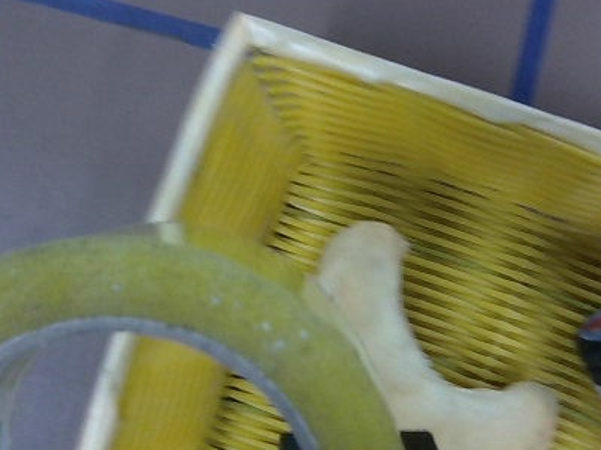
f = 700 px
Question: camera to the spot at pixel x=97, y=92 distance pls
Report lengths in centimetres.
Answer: 30.8 cm.

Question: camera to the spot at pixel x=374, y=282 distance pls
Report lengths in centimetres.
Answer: 26.6 cm.

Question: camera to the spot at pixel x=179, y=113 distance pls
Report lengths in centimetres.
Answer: 30.7 cm.

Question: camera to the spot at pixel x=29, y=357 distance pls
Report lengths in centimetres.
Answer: 14.6 cm.

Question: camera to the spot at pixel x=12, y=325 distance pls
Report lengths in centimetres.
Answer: 12.1 cm.

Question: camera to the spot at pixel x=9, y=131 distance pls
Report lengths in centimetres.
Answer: 30.9 cm.

